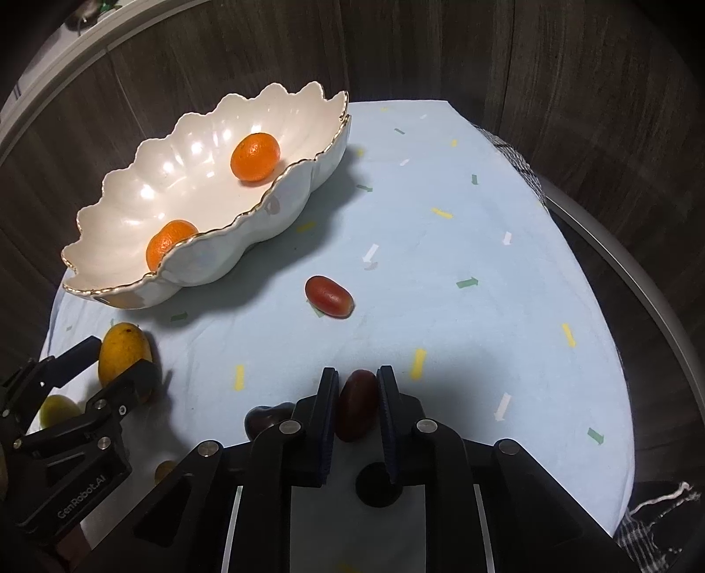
Let me know the depth of the cloth located at (463, 309). Measure in centimeters. Round it. Tell me briefly. -> Close to 14 cm.
Let me know the depth of the dark red fruit located at (358, 408). Measure in centimeters. Round it. Tell me briefly. -> Close to 11 cm.
Let me know the depth of the spot at (357, 443). Measure in centimeters. Round it. Tell me briefly. -> Close to 11 cm.
Let me know the depth of the spot at (148, 230). Measure in centimeters. Round it. Tell me briefly. -> Close to 21 cm.
Let me know the depth of the spot at (484, 97). Measure in centimeters. Round it. Tell me briefly. -> Close to 26 cm.
Let me know the depth of the spot at (271, 161). Measure in centimeters. Round it. Tell me briefly. -> Close to 20 cm.
